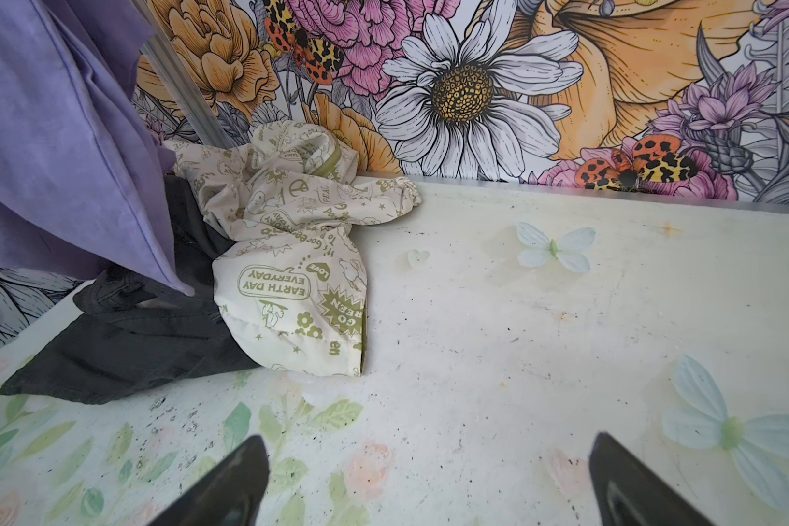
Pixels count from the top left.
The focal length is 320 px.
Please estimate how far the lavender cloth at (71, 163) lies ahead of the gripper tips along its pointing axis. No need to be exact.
Approximately 0.18 meters.
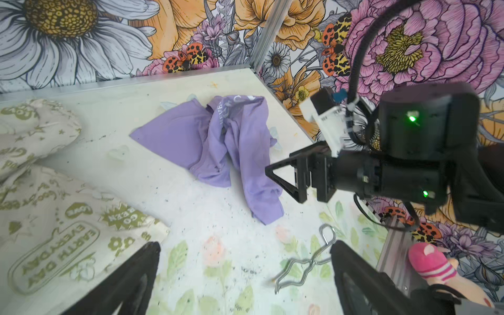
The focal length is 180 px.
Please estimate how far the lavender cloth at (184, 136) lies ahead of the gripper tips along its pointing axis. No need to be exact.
Approximately 0.34 meters.
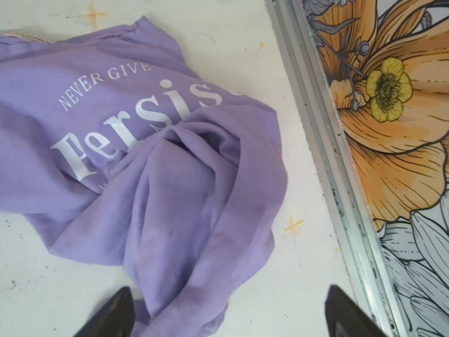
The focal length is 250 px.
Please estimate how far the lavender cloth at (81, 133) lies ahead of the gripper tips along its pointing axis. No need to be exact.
Approximately 0.15 meters.
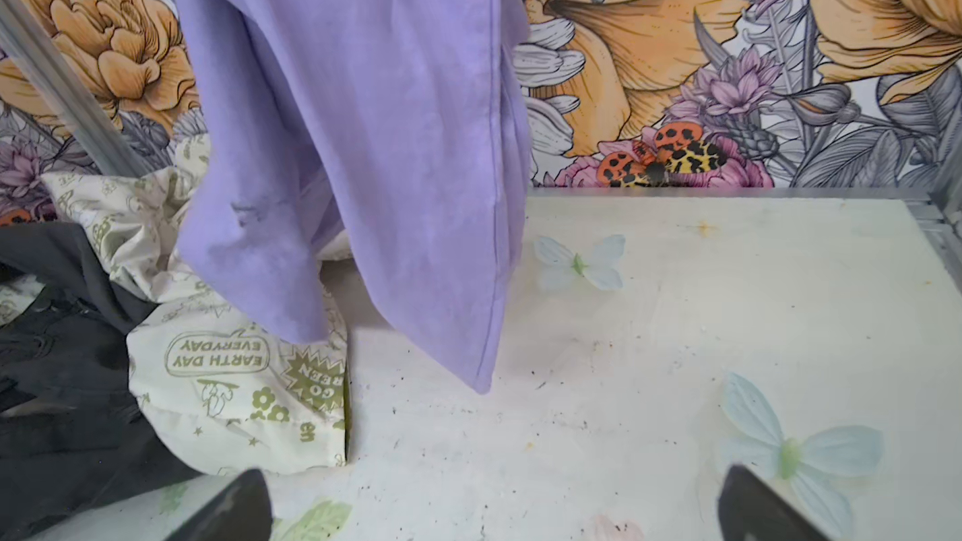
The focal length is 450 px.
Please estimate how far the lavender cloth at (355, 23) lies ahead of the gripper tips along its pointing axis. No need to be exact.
Approximately 0.14 meters.
